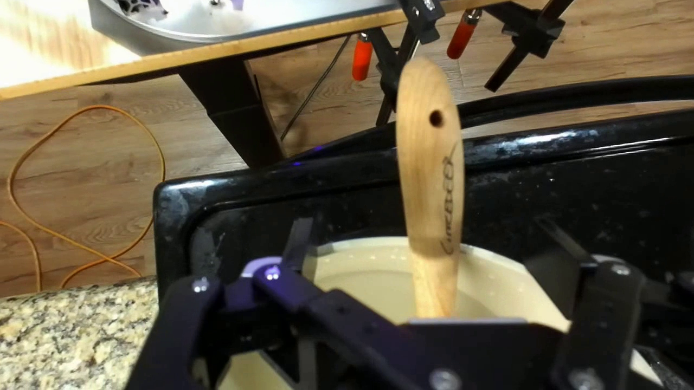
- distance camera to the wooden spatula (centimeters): 13.4
